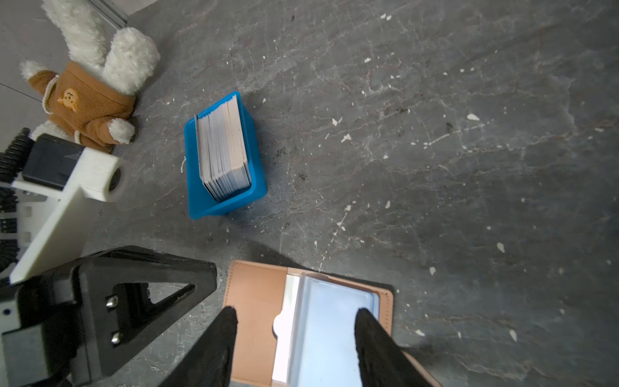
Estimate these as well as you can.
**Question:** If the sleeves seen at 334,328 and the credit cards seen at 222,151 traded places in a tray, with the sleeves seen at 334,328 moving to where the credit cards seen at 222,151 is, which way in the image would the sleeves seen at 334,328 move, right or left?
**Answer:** left

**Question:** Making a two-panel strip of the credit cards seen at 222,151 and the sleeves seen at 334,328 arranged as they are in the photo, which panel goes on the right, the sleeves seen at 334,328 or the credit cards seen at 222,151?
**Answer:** the sleeves

